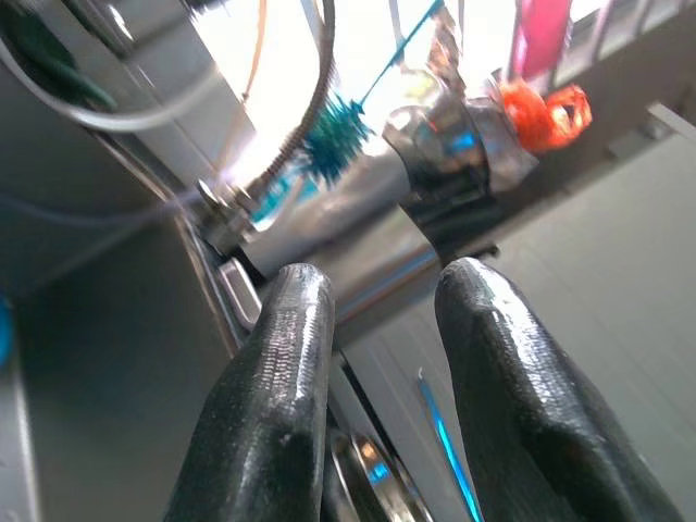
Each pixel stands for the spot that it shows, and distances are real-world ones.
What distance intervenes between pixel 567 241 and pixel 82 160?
2.415 feet

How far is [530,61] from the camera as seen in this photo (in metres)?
0.662

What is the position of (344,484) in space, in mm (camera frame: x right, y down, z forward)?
(-6, 193, 367)

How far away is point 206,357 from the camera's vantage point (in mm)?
402

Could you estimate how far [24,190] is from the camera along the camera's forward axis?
15.63 inches

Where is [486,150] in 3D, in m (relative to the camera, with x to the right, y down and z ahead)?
(0.164, -0.132, 0.520)

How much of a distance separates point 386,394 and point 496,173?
0.404 m

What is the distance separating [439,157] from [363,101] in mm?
161

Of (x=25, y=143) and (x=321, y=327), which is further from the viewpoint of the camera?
(x=25, y=143)

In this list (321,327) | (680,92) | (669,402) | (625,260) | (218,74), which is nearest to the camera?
(321,327)

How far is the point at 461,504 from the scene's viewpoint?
25.58 inches

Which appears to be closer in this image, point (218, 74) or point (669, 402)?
point (218, 74)

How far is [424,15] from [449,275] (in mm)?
413

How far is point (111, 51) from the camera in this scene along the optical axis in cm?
36.7

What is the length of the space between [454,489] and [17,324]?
622 mm

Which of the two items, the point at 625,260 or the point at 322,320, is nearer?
the point at 322,320

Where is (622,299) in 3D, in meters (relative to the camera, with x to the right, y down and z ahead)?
(0.451, 0.067, 0.709)

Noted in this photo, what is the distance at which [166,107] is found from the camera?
1.455 feet

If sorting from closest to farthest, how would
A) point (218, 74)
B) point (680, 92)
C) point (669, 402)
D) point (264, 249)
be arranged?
point (218, 74) < point (264, 249) < point (669, 402) < point (680, 92)

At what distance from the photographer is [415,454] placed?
0.685 m

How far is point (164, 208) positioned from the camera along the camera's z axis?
1.586ft

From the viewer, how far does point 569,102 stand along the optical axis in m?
0.514

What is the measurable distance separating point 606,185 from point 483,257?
15.48 inches
